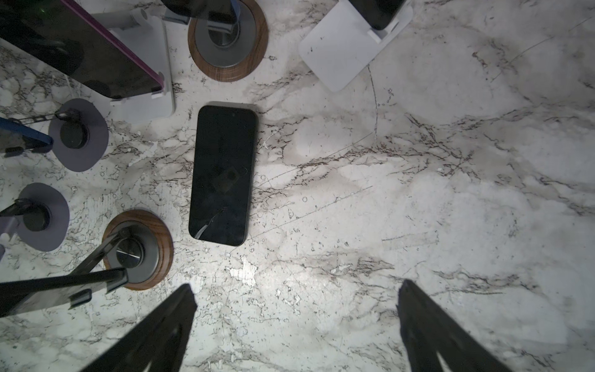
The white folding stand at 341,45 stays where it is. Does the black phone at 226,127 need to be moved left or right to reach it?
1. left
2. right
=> 2. right
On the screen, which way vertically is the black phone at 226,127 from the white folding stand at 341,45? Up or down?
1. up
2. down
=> 2. down
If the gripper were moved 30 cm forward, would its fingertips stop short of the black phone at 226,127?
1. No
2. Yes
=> 1. No
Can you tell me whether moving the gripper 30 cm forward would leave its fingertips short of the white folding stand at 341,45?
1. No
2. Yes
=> 1. No
